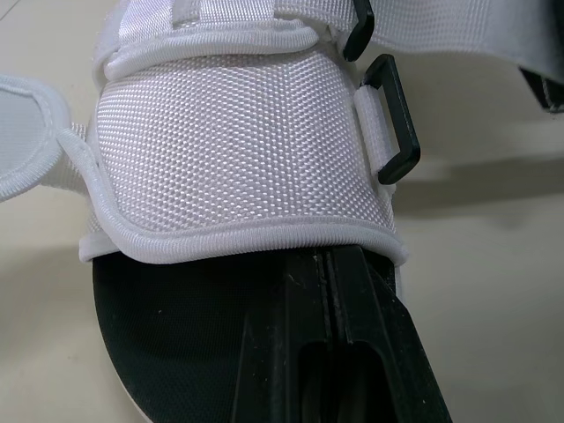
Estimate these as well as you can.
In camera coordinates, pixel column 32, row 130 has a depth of 96 mm.
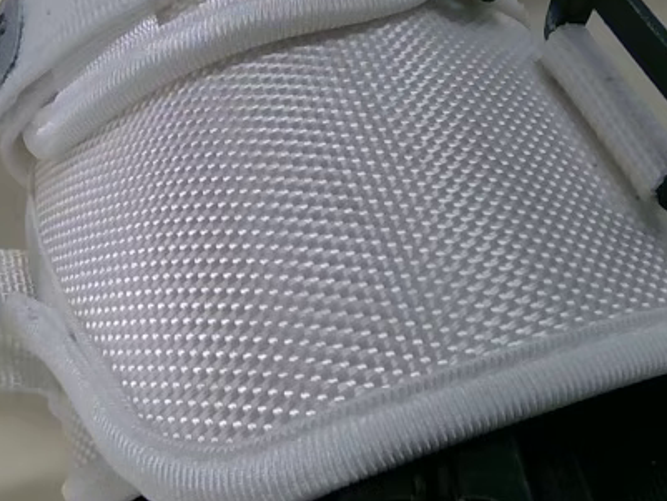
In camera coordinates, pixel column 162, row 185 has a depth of 78 mm.
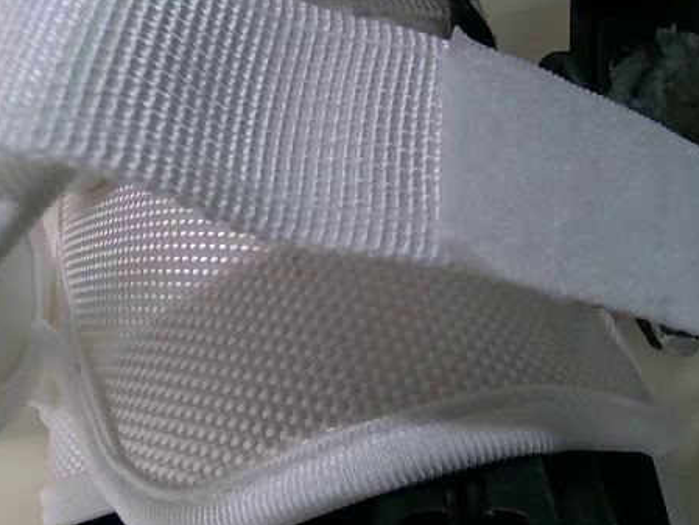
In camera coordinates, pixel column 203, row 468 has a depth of 68 mm.
